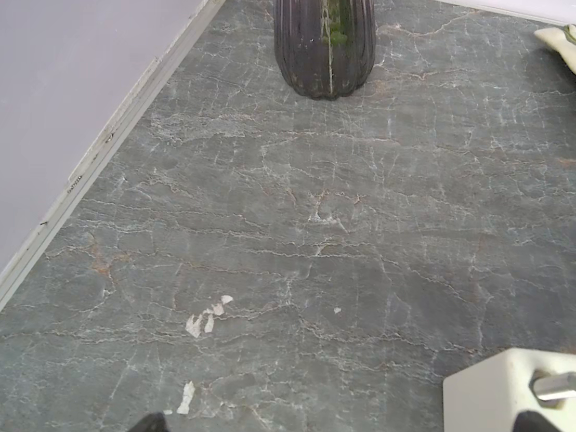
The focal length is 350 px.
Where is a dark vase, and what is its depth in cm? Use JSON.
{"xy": [324, 1], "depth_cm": 30.2}
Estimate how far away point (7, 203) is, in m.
0.295
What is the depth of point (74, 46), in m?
0.331
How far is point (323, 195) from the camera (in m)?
0.314
